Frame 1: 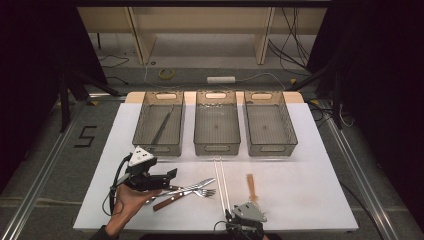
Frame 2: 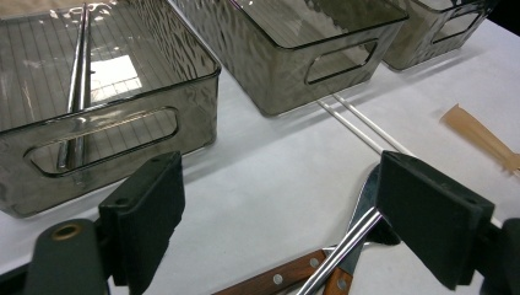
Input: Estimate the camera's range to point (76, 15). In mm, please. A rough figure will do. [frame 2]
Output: 311
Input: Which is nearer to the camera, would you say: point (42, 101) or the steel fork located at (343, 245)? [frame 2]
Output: steel fork located at (343, 245)
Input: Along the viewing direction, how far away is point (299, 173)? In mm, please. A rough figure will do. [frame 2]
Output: 224
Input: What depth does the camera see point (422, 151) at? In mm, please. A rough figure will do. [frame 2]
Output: 255
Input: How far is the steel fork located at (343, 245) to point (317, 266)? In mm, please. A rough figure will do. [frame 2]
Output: 25
